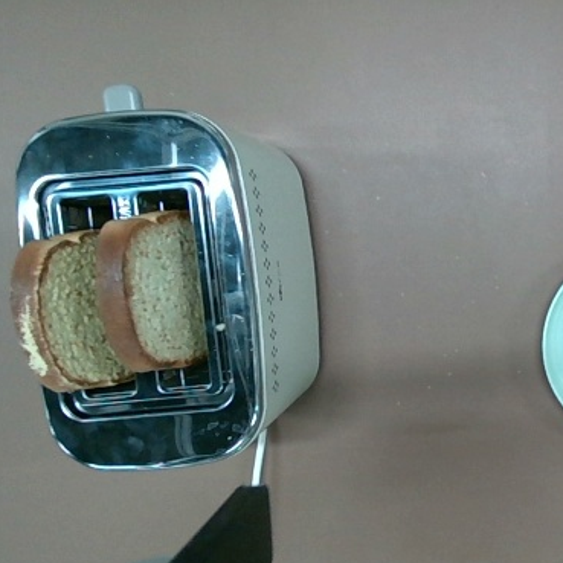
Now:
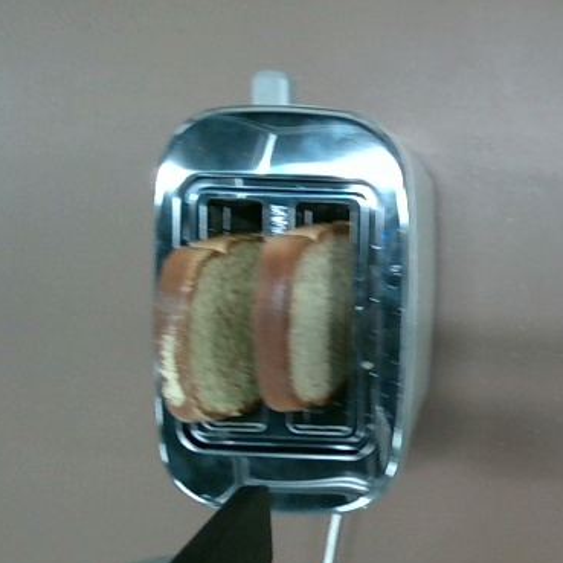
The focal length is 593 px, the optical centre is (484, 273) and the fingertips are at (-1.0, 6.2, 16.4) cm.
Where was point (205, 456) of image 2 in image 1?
[88, 425]
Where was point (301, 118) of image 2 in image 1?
[133, 119]
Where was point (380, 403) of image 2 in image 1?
[235, 358]
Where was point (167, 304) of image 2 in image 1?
[20, 287]
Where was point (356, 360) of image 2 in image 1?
[211, 324]
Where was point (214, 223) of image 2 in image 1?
[76, 221]
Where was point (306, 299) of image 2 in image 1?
[149, 272]
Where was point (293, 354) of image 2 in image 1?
[139, 319]
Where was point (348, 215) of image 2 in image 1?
[187, 200]
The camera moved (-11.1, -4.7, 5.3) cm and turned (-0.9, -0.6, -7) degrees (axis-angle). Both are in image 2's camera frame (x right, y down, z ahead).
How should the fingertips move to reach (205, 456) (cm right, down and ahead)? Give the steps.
Same point in image 1: (88, 425)
Lens distortion: small
With the camera's turn undone = (88, 425) rotated by (0.9, 0.6, 7) degrees = (83, 366)
Parallax in x = 83 - 205 = -122 px
Pixels from centre = 83 - 484 = -401 px
Depth = (focal length * move right - pixels from centre * move ahead) / parallax = (593 * (-11.1) - (-401) * 5.3) / (-122) = (-6582.3 - (-2125.3)) / (-122) = -4457 / (-122) = 36.5 cm
Right of the camera ≈ -17.3 cm
Down from the camera ≈ 11.4 cm
Offset = (right, down, depth) - fingertips = (-17.3, 11.4, 36.5) - (-1.0, 6.2, 16.4) = (-16.3, 5.2, 20.1) cm
Between the fingers? no
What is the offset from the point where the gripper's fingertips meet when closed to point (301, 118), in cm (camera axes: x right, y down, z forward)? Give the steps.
Same point in image 1: (133, 119)
Lens distortion: small
With the camera's turn undone = (133, 119) rotated by (0.9, 0.6, 7) degrees = (162, 69)
Parallax in x = 162 - 301 = -139 px
Pixels from centre = 162 - 484 = -322 px
Depth = (focal length * move right - pixels from centre * move ahead) / parallax = (593 * (-11.1) - (-322) * 5.3) / (-139) = (-6582.3 - (-1706.6)) / (-139) = -4875.7 / (-139) = 35.1 cm
Right of the camera = (x - centre x) * depth / focal length = (301 - 484) * 35.1 / 593 = -10.8 cm
Down from the camera = (y - centre y) * depth / focal length = (118 - 273) * 35.1 / 593 = -9.2 cm
Offset = (right, down, depth) - fingertips = (-10.8, -9.2, 35.1) - (-1.0, 6.2, 16.4) = (-9.8, -15.4, 18.7) cm
Between the fingers? no
